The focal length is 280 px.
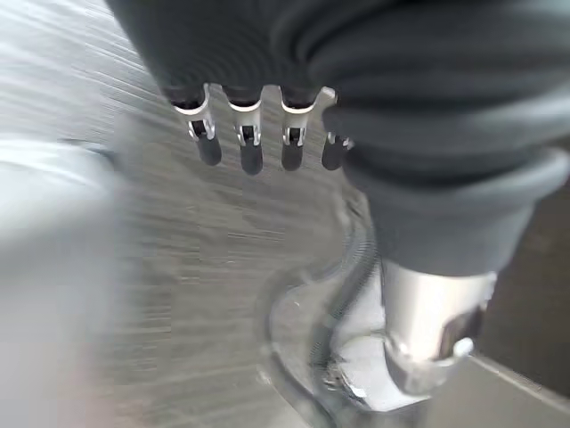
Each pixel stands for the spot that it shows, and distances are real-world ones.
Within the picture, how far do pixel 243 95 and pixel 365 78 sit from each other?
77mm

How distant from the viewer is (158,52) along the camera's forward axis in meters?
0.073

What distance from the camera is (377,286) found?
53.7 cm

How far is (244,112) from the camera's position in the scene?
0.141 m

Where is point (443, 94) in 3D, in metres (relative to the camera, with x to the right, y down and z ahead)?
(0.026, -0.022, 0.046)

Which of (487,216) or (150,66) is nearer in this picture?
(487,216)

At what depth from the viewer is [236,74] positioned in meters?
0.077

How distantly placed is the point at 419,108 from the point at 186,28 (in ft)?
0.177

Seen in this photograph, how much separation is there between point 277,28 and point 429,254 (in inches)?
2.35

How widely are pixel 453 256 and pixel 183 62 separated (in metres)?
0.086

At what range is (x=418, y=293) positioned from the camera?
0.074m

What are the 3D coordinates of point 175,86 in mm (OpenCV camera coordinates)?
(-37, -46, 90)

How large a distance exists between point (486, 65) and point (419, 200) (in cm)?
2.5

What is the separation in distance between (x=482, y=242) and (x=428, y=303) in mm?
22

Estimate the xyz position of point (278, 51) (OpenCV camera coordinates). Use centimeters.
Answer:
(-0.2, -4.0, 6.3)

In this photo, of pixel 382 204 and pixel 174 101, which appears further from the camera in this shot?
pixel 174 101

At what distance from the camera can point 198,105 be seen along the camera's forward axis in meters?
0.120

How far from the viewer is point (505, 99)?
44 mm

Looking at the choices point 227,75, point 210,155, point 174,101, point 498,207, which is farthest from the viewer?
point 210,155

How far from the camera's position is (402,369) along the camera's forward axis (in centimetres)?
9.1

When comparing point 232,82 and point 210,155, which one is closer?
point 232,82

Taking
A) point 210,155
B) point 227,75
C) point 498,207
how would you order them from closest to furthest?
point 498,207 → point 227,75 → point 210,155

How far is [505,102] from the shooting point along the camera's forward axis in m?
0.044
